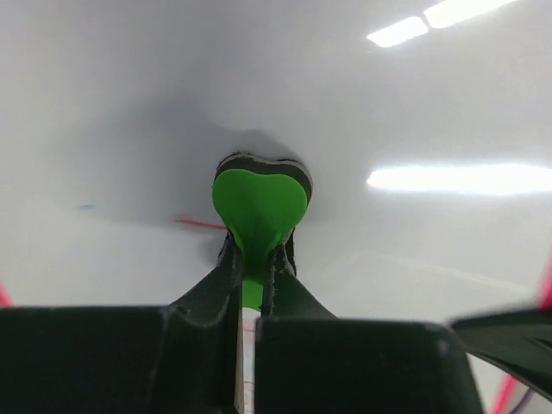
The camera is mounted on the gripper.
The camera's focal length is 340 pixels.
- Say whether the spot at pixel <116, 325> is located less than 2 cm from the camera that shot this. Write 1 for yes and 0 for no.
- 0
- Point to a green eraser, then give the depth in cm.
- <259, 205>, 11.9 cm
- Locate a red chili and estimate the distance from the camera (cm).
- I can't tell, because I don't see any red chili.
